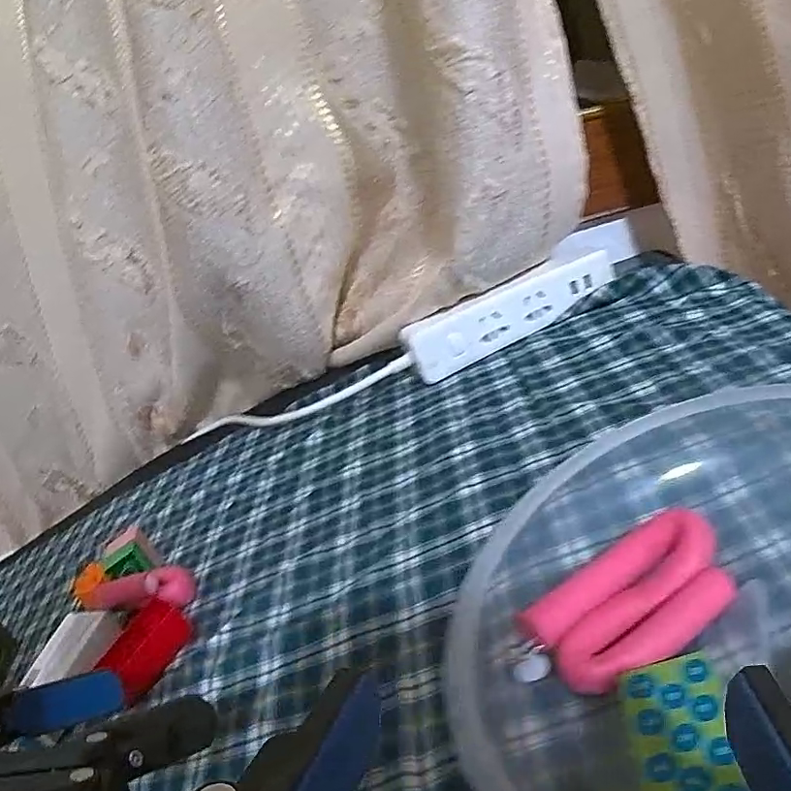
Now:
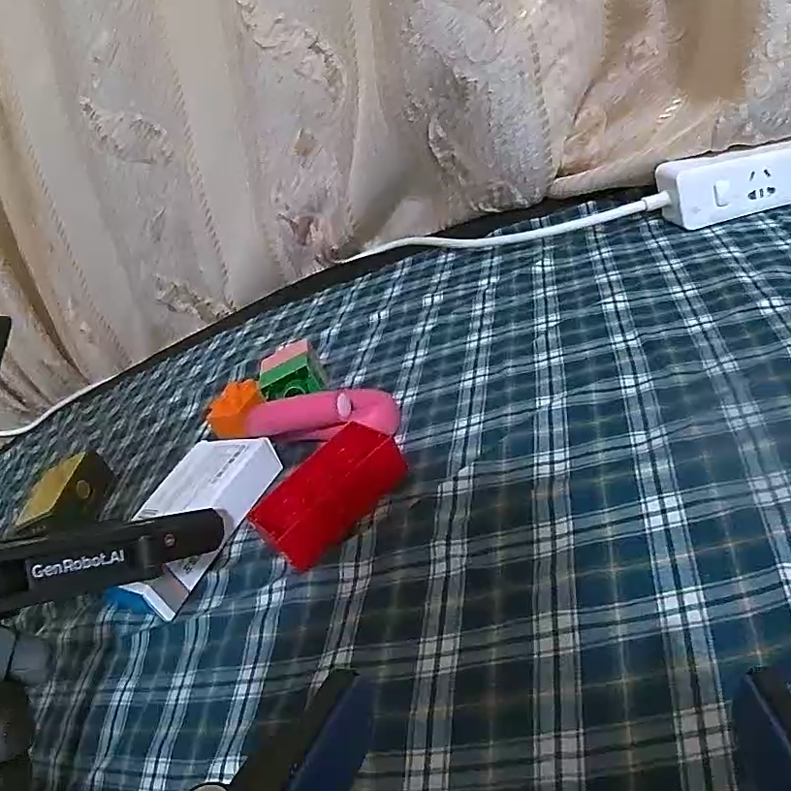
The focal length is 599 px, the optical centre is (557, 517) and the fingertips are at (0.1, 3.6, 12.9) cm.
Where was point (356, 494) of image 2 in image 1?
[150, 656]
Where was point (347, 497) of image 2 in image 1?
[143, 660]
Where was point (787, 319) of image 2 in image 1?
[470, 462]
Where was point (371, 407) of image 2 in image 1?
[173, 582]
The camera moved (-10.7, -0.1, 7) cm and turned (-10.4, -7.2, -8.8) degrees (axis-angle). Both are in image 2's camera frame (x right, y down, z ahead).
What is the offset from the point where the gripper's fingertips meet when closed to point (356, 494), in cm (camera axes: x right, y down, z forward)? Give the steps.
In image 1: (150, 656)
Lens distortion: too large to triangulate
Depth ≈ 22.6 cm
Right of the camera ≈ -7.9 cm
Down from the camera ≈ -0.9 cm
Offset = (right, down, depth) - fingertips = (-7.9, -0.9, 22.6) - (0.1, 3.6, 12.9) = (-8.0, -4.5, 9.7) cm
If I closed now, would that point be between the fingertips? no
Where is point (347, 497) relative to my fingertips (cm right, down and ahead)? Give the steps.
In image 1: (143, 660)
Lens distortion: too large to triangulate
Depth ≈ 22.4 cm
Right of the camera ≈ -8.2 cm
Down from the camera ≈ -0.8 cm
Offset = (right, down, depth) - fingertips = (-8.2, -0.8, 22.4) - (0.1, 3.6, 12.9) = (-8.3, -4.4, 9.5) cm
If I closed now, would that point be between the fingertips? no
